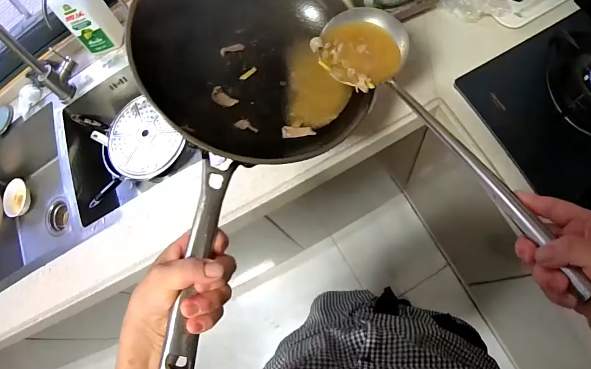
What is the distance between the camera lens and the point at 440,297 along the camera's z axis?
47.74 inches

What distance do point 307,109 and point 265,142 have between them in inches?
3.08

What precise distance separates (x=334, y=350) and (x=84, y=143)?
2.536 feet

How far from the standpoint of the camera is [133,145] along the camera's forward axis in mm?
791

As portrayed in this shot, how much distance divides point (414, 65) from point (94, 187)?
2.426 ft

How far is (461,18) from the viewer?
62.1 cm

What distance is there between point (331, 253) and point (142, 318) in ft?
3.439

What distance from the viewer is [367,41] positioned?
0.475 metres

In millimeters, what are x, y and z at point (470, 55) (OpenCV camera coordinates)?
(318, -233, 608)

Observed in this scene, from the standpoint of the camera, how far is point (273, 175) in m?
0.606

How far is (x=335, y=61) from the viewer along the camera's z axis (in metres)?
0.470

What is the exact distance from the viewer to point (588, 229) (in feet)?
0.743

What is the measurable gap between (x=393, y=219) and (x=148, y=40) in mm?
1041

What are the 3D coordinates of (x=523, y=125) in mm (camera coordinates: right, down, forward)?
(380, -92, 544)

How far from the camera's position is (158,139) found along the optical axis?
2.570 feet

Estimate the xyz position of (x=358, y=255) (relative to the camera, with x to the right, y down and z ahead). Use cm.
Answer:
(21.2, 24.9, 128.0)

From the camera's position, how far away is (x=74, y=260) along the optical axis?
616mm
